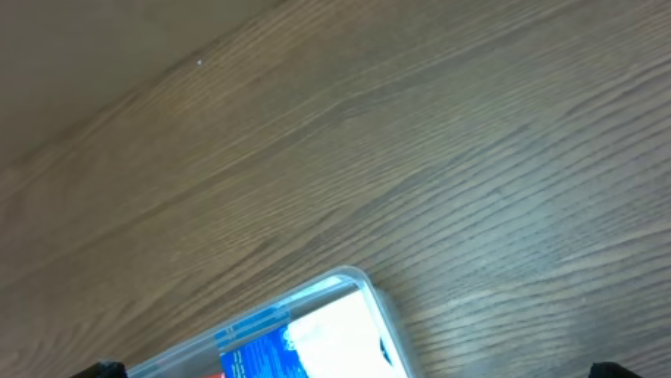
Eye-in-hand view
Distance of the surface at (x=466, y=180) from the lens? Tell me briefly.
Maybe 42.3 cm.
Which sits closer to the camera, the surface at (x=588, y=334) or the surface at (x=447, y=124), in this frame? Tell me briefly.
The surface at (x=588, y=334) is closest.
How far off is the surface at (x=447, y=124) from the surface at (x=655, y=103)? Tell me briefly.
Straight line: 16.8 cm.
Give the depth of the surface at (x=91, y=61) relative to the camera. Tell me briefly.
54.8 cm from the camera.
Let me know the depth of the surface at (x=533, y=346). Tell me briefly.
37.0 cm or so.
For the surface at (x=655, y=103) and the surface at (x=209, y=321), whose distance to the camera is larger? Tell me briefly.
The surface at (x=209, y=321).
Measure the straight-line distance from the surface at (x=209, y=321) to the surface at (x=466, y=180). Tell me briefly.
Straight line: 29.4 cm.
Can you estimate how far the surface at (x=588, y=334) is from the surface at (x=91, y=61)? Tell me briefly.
Roughly 56.8 cm.
